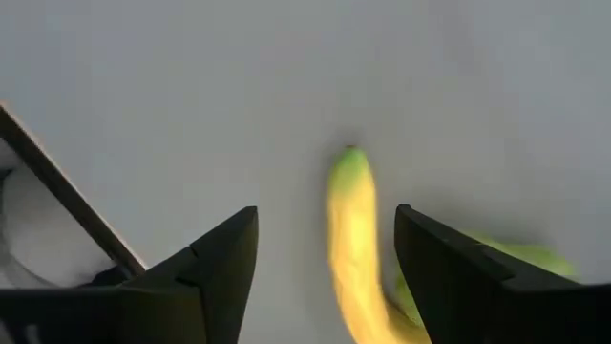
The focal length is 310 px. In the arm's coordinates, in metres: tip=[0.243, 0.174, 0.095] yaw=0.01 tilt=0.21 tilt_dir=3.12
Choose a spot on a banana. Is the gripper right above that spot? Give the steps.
Banana: at (353, 234)
Spot straight below the gripper: (354, 137)
Offset right in the image ~ 0.004 m
Offset up in the image ~ -0.064 m
Image right, in the arm's axes = (cos(yaw), sin(yaw)) = (cos(0.01), sin(0.01)) = (1.000, 0.010)
Image up, in the arm's axes = (-sin(yaw), cos(yaw)) = (-0.010, 1.000)
Move = offset right * image right + offset up * image up = 0.004 * (1.000, 0.010) + (-0.064) * (-0.010, 1.000) = (0.005, -0.064) m
Target = tip + move = (0.243, 0.174) + (0.005, -0.064) = (0.248, 0.110) m
Distance to move = sqrt(0.005**2 + (-0.064)**2) = 0.064 m
Lined up (within 0.02 m)? 0.064 >= 0.02, so no
